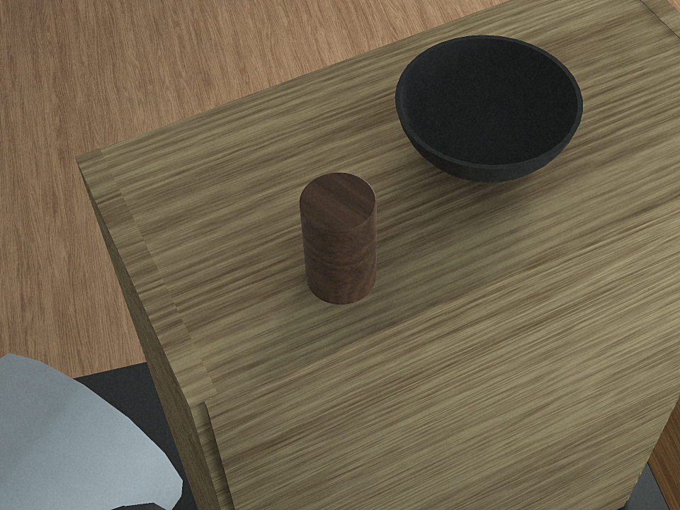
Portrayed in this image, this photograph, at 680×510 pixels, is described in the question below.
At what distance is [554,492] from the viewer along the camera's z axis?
906mm

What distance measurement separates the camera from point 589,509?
100.2 cm

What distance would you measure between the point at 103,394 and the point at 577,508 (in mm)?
524

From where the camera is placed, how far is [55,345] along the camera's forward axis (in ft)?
6.357

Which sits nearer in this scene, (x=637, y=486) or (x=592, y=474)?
(x=592, y=474)

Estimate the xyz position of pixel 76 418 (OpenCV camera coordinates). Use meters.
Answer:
(-0.097, 0.060, 0.379)

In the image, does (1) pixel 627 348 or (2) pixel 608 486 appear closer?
(1) pixel 627 348

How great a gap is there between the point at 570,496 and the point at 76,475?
0.658 metres

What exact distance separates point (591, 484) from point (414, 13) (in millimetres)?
1713

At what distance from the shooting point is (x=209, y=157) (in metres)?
0.619

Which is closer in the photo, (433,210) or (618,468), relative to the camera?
(433,210)

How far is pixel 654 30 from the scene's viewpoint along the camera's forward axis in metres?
0.675

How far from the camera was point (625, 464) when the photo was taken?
94.3 cm

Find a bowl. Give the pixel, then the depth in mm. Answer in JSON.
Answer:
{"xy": [488, 107], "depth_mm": 632}

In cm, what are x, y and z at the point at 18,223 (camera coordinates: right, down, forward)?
(-65.9, -6.5, 211.4)

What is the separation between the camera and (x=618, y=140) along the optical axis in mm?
619

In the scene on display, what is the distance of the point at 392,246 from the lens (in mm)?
577

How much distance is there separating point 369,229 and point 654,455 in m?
1.122
